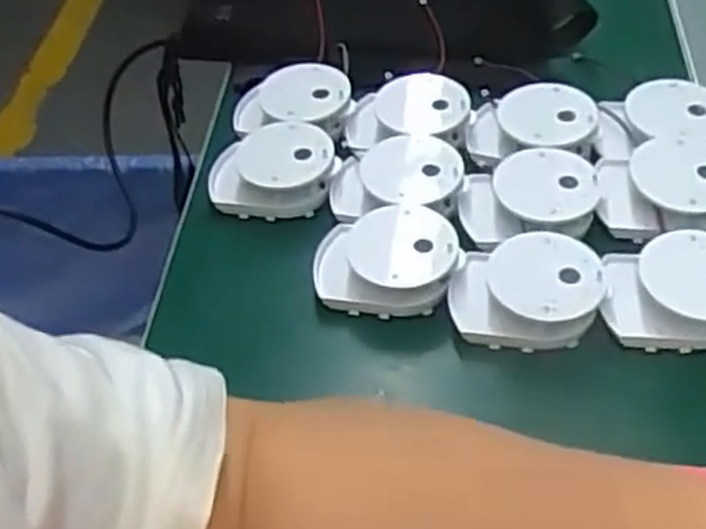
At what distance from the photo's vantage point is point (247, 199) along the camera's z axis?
54.9 centimetres

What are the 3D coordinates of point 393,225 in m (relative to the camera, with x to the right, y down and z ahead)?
(0.024, -0.023, 0.507)

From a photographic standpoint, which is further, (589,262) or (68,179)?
(68,179)

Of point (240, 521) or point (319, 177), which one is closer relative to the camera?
point (240, 521)

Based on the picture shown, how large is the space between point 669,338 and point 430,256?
135mm

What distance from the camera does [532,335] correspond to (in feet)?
1.55

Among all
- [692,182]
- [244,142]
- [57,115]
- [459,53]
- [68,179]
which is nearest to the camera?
[692,182]

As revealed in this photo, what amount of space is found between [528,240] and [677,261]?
81mm

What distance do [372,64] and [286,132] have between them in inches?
5.05

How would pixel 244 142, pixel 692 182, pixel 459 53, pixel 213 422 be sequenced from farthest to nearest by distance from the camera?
1. pixel 459 53
2. pixel 244 142
3. pixel 692 182
4. pixel 213 422

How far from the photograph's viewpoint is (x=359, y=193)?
1.820ft

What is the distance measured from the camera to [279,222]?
0.56 meters

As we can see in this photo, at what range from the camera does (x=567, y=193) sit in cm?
51.9

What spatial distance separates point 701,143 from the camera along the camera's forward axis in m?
0.53

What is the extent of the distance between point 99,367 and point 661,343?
0.31m

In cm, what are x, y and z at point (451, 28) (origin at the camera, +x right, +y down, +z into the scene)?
(7.5, -18.1, 65.5)

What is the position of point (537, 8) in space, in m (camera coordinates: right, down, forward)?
(0.137, -0.190, 0.638)

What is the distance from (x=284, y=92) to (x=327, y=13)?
0.10 meters

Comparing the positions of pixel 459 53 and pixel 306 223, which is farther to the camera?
pixel 459 53

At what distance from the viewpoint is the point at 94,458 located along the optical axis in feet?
0.86

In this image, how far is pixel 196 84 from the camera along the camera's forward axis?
705 mm

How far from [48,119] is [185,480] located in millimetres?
1876

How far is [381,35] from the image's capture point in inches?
25.75
